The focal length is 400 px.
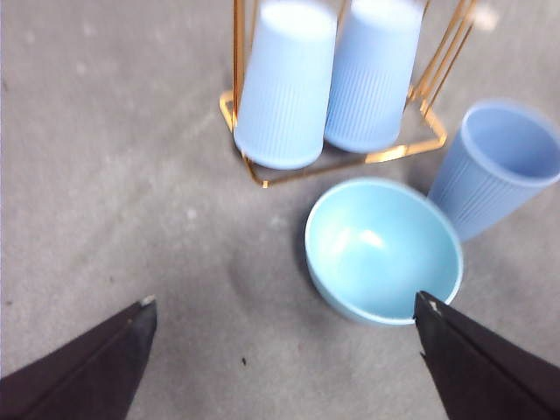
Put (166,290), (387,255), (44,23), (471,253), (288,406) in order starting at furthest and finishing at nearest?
(44,23)
(471,253)
(387,255)
(166,290)
(288,406)

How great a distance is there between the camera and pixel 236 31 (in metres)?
0.33

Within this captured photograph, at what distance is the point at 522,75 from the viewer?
536 mm

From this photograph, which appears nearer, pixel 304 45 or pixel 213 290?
pixel 304 45

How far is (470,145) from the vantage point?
0.963ft

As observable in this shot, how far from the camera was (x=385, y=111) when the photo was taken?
344 millimetres

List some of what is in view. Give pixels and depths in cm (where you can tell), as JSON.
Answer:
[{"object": "cup", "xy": [503, 167]}, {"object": "bowl", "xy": [381, 249], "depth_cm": 34.5}]

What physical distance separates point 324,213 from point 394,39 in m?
0.14

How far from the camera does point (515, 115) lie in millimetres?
328

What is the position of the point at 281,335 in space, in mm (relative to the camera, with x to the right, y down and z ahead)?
(-4, 97, 309)

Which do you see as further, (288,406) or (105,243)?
(105,243)

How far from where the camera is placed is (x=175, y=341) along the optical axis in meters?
0.30

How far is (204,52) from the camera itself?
490 millimetres

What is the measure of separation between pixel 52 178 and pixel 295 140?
8.84 inches

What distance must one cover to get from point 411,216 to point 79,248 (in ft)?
0.91

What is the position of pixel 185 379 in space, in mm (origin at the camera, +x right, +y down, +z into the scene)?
(-72, 120, 284)

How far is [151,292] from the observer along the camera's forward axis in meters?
0.32

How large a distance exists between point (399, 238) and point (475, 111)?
119mm
